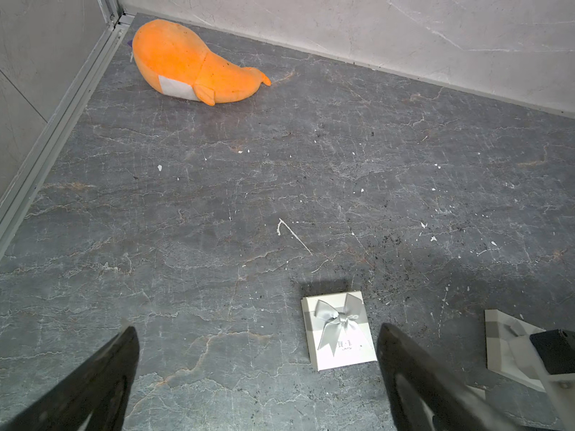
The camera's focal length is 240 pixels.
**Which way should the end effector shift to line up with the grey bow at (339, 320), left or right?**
right

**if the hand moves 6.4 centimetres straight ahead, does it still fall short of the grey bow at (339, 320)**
yes

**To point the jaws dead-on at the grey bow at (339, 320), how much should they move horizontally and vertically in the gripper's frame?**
9.8 centimetres right, 16.0 centimetres down

